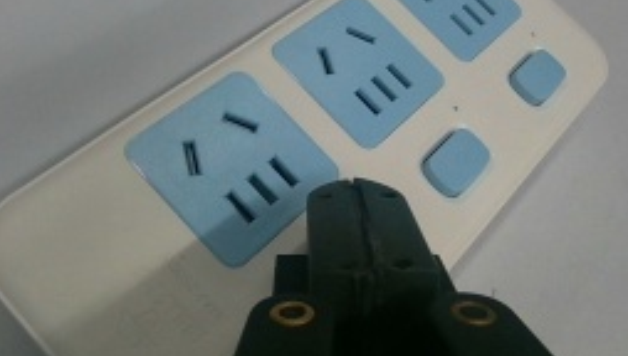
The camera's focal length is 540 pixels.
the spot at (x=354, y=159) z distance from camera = 12 cm
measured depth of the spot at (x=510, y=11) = 16 cm
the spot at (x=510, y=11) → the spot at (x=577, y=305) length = 9 cm
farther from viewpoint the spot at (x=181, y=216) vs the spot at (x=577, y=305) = the spot at (x=577, y=305)
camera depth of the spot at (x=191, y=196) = 11 cm
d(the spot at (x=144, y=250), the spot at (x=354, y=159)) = 5 cm
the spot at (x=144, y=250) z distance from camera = 10 cm
